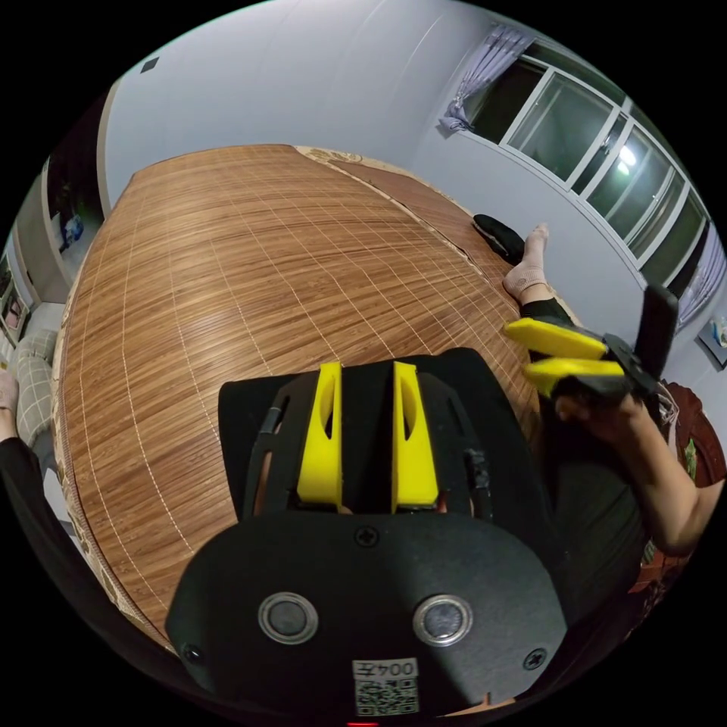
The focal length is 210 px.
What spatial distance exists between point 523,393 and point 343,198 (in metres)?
0.68

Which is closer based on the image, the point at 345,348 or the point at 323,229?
the point at 345,348

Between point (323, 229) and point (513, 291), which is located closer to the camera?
point (323, 229)

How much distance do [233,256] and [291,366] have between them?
8.80 inches

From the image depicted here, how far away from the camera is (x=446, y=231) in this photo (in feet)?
2.09

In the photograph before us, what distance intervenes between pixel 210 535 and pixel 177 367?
0.17 m

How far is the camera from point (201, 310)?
21.3 centimetres

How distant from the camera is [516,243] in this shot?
0.77 metres

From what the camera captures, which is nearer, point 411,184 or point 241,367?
point 241,367

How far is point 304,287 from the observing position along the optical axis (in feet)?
0.95

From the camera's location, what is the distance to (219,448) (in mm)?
162

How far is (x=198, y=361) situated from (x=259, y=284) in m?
0.14

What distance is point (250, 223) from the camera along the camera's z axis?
1.061ft

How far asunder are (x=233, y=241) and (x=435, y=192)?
1.36 metres

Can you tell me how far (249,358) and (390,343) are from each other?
0.599 ft

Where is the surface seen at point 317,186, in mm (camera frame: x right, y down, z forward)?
(-157, -570, 504)

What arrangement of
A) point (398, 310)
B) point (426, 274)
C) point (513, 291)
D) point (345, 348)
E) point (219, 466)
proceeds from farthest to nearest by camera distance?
point (513, 291), point (426, 274), point (398, 310), point (345, 348), point (219, 466)

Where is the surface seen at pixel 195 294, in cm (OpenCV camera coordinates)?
(-23.1, -10.1, 21.8)

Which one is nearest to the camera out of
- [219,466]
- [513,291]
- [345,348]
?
[219,466]

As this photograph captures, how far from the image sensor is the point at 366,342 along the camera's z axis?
28.0 cm

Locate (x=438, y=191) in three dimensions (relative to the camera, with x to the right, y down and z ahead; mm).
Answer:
(479, -1224, 1110)

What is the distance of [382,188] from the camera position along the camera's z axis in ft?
2.26

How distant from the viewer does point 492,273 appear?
1.976 feet
